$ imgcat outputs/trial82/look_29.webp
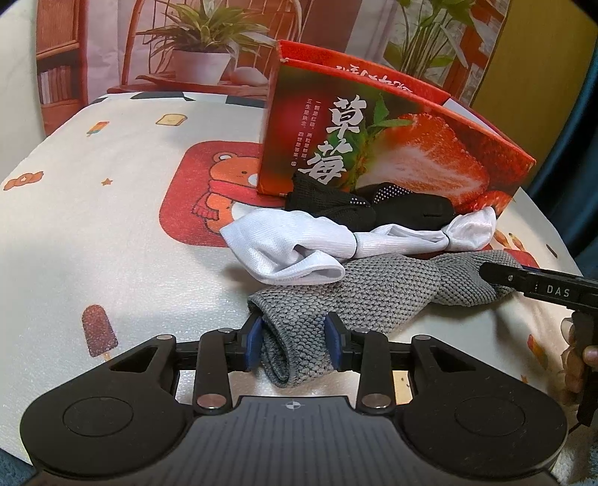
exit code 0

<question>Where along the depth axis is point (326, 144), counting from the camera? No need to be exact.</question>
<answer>around 220 millimetres</answer>
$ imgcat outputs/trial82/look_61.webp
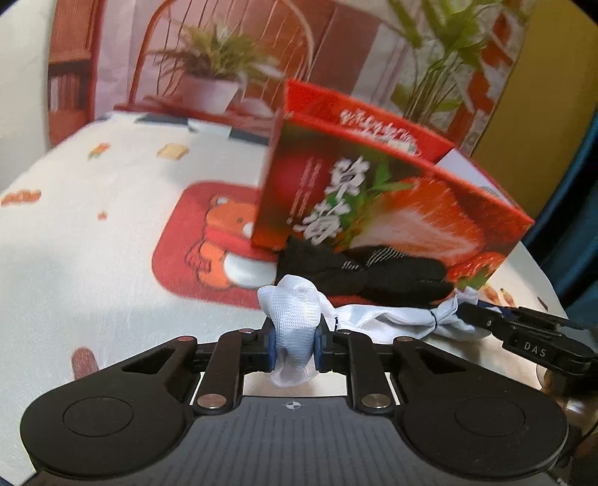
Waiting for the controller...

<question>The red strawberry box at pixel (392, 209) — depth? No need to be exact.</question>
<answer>around 229 millimetres</answer>
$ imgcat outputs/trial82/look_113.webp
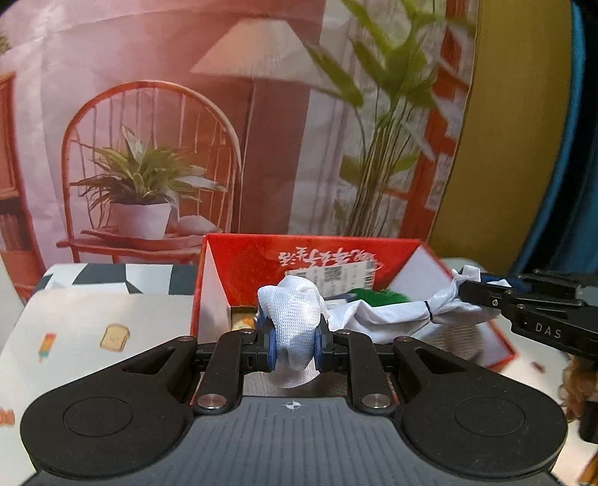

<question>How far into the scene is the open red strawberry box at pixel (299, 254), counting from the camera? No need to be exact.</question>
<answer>around 367 millimetres</answer>
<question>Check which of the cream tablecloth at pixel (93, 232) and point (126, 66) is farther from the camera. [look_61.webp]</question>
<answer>point (126, 66)</answer>
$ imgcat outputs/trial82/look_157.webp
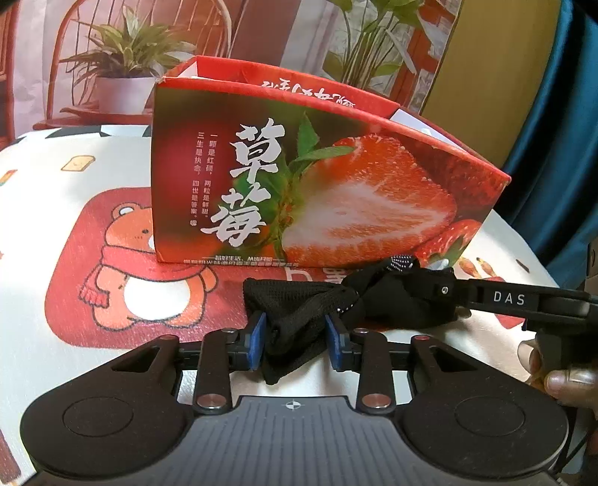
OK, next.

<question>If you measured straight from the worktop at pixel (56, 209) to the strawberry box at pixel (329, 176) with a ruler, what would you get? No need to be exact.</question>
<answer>around 249 millimetres</answer>
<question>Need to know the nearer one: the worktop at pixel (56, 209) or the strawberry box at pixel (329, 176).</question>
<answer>the strawberry box</answer>
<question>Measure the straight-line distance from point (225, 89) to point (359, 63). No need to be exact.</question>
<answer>around 592 millimetres</answer>
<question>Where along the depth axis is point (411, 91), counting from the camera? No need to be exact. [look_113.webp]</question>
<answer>around 512 millimetres</answer>
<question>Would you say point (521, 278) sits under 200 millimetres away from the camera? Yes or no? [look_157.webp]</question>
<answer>no</answer>
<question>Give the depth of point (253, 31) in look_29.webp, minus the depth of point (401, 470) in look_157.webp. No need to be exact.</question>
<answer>459 millimetres</answer>
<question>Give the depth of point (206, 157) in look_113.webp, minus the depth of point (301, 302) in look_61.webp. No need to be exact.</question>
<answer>407 millimetres</answer>
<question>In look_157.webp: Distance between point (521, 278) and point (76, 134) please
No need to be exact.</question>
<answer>around 761 millimetres</answer>
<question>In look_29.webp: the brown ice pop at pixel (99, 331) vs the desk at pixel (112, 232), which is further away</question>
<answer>the desk</answer>
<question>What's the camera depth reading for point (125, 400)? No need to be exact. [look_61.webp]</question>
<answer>around 53 millimetres</answer>
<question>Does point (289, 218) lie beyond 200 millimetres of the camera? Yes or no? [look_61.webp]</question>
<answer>yes</answer>
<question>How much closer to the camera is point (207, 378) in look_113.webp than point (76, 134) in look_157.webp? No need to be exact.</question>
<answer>262 millimetres</answer>
